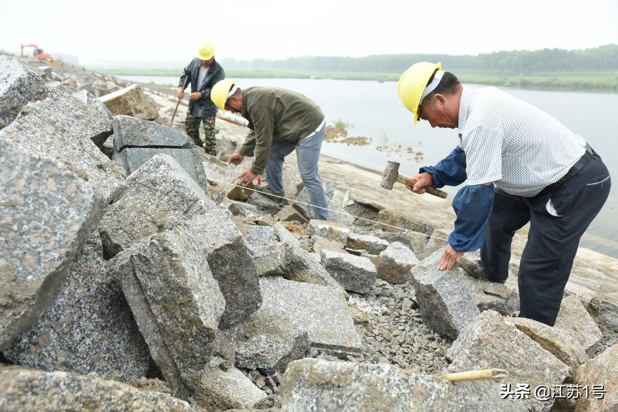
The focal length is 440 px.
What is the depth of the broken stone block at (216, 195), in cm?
505.9
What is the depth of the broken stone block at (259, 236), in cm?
402.7
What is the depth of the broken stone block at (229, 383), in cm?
221.3
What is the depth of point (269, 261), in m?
3.348
